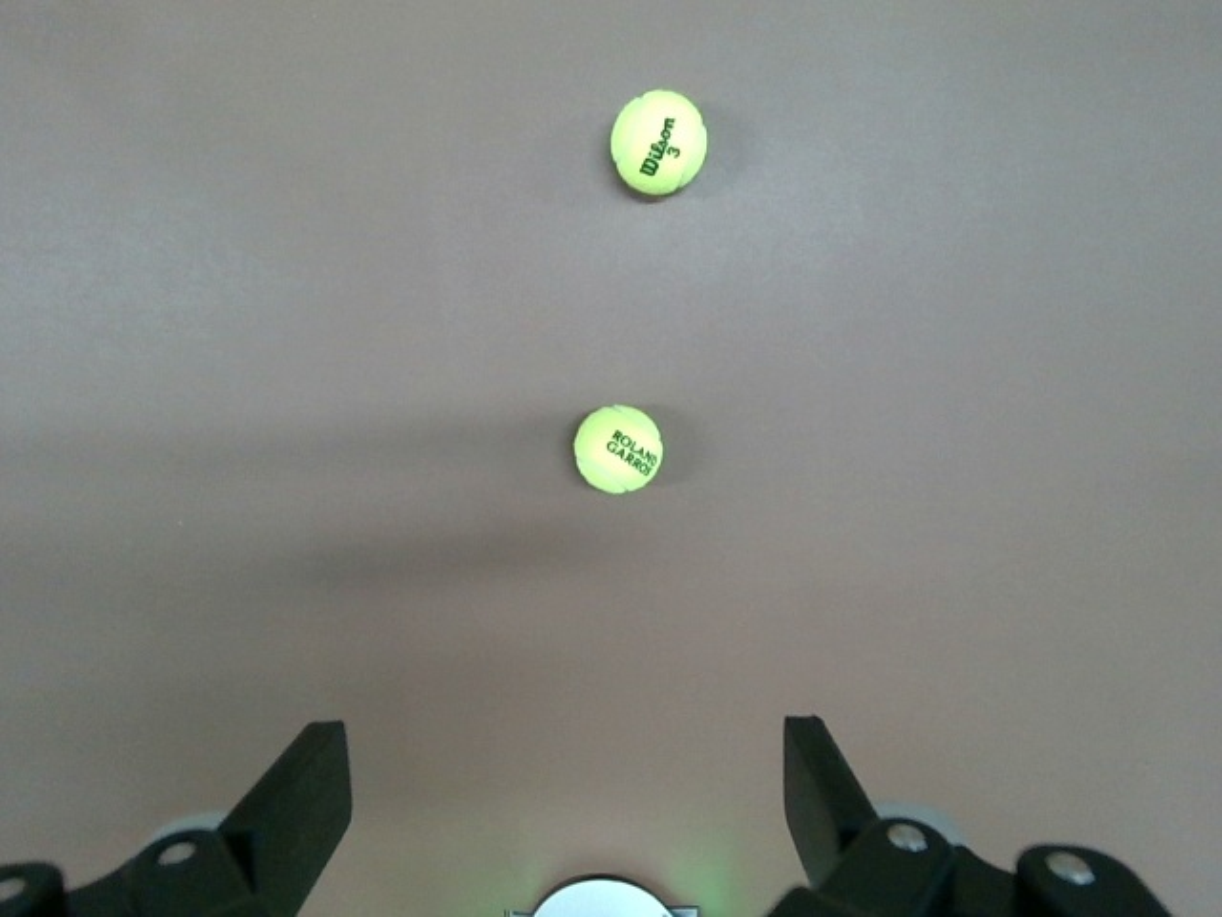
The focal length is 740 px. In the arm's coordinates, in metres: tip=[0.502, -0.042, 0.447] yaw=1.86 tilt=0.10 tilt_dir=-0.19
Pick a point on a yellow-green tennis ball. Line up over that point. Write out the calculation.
Yellow-green tennis ball: at (617, 447)
Spot straight below the gripper: (619, 431)
Error right in the picture ≈ -0.002 m
Error up in the picture ≈ -0.012 m
Picture right, in the arm's axes = (cos(yaw), sin(yaw)) = (cos(1.86), sin(1.86)) = (-0.285, 0.958)
Picture up, in the arm's axes = (-sin(yaw), cos(yaw)) = (-0.958, -0.285)
Move = error right × picture right + error up × picture up = -0.002 × (-0.285, 0.958) + (-0.012) × (-0.958, -0.285) = (0.012, 0.002) m
New position = tip + move = (0.502, -0.042) + (0.012, 0.002) = (0.514, -0.040) m
Length of the move = √(0.012² + 0.002²) = 0.012 m
Lined up already (within 0.02 m)? 0.012 < 0.02, so yes
